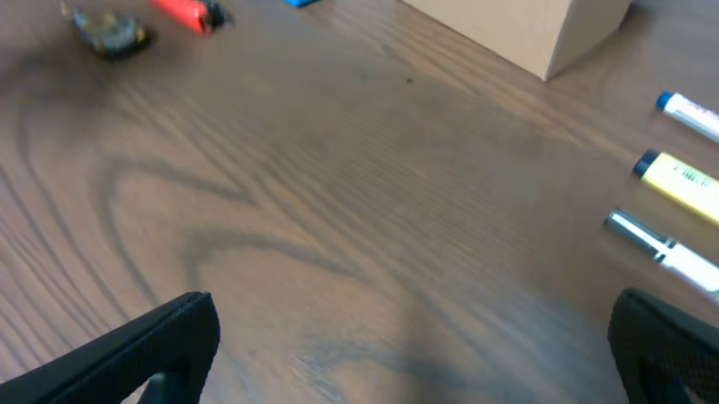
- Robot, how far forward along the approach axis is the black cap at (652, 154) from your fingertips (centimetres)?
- Approx. 19.8 centimetres.
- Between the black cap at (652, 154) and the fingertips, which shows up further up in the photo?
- The black cap at (652, 154).
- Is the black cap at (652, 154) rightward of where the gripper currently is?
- Yep
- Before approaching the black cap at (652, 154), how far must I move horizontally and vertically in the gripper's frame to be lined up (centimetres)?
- Right: 16.8 centimetres; down: 4.0 centimetres.
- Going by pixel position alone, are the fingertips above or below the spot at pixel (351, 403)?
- Above.
